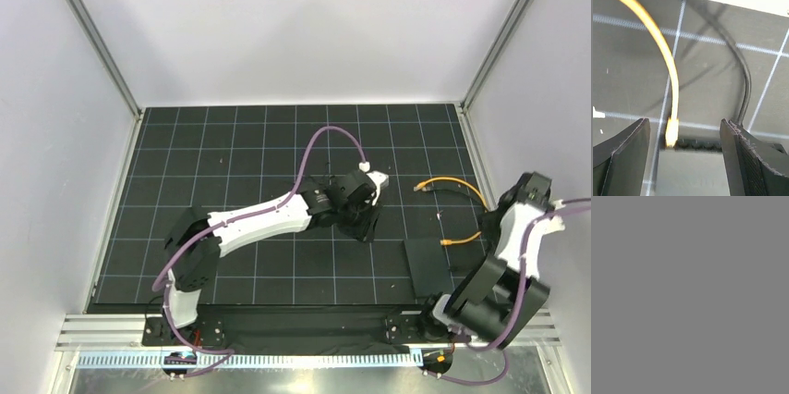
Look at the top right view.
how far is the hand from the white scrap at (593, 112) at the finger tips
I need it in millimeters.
That's about 155 mm.
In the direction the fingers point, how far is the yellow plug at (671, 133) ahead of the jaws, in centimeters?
Something like 5.6 cm.
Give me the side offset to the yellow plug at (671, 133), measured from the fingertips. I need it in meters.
0.018 m left, roughly.
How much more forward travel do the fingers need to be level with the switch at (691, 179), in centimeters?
2.7 cm.
